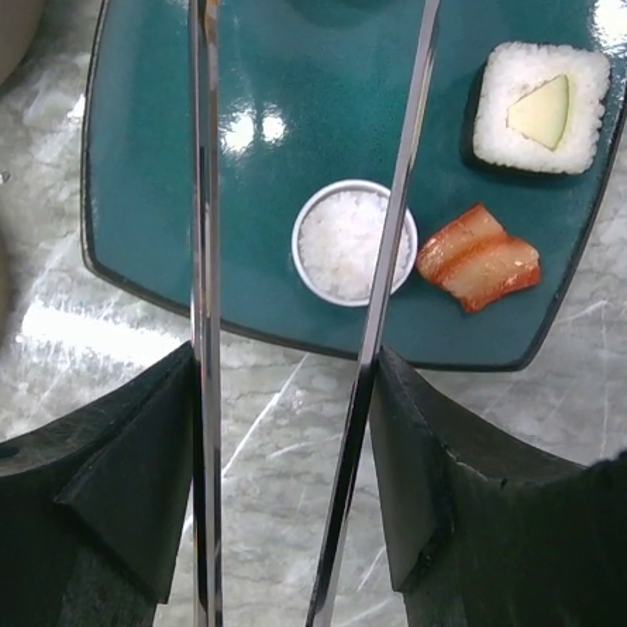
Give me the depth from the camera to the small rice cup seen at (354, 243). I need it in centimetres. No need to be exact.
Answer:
19
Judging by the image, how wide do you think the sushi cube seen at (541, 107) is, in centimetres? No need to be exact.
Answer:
4
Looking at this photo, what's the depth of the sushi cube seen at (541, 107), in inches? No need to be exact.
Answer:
7
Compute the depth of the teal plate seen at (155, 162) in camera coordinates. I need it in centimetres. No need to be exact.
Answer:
20
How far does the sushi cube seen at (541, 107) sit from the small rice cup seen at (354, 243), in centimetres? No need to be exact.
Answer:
8
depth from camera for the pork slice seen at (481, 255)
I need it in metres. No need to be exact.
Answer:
0.20
